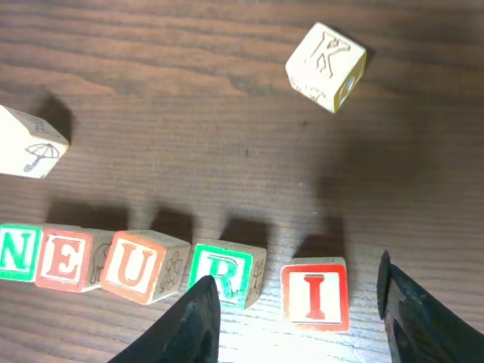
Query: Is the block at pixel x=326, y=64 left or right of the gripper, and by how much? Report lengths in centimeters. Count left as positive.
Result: -1.7
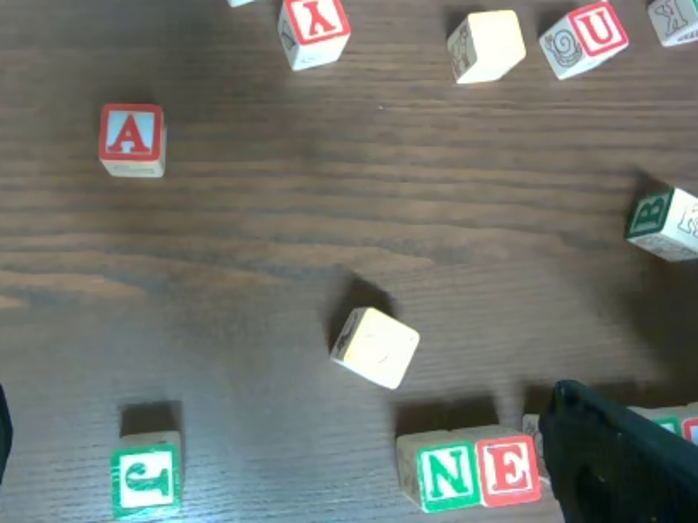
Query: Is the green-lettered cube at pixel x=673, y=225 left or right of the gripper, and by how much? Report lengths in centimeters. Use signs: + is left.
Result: -22.1
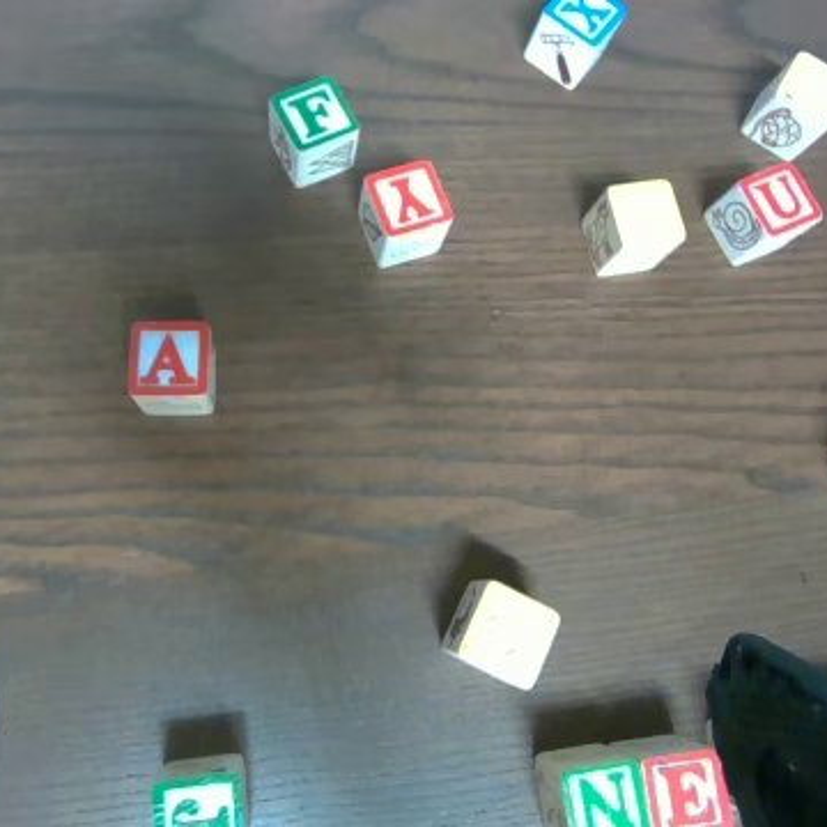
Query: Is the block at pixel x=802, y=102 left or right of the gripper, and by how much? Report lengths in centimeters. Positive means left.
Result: -21.2
